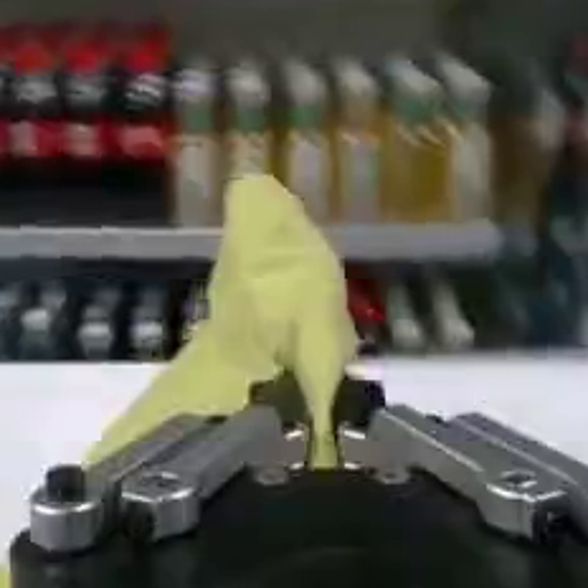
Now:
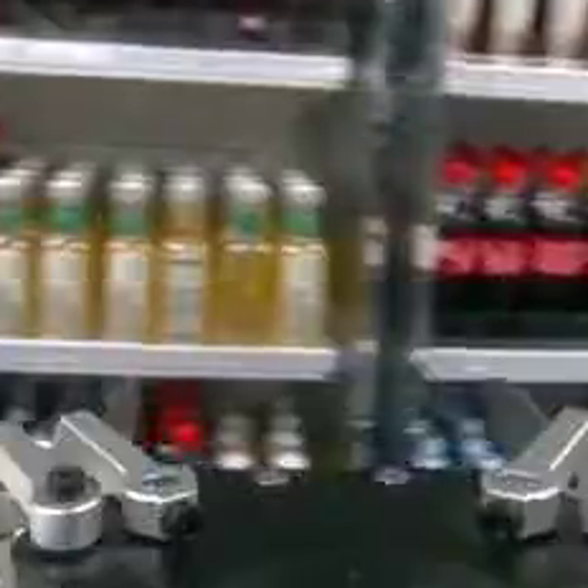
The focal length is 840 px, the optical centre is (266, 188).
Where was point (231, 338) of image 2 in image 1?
[402, 220]
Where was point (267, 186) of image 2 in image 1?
[435, 77]
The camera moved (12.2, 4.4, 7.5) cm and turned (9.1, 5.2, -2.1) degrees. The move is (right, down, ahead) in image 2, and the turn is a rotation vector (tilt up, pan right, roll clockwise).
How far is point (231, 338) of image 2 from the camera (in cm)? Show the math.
Same point in image 1: (402, 220)
Lens distortion: small
Corrected for the turn = (402, 220) rotated by (-9.1, -5.2, 2.1) degrees = (323, 358)
Parallax in x = 323 - 231 = 92 px
Pixels from centre = 323 - 266 = 57 px
Depth = (focal length * move right - pixels from centre * move ahead) / parallax = (840 * 12.2 - 57 * 7.5) / 92 = (10248 - 427.5) / 92 = 9820.5 / 92 = 106.7 cm
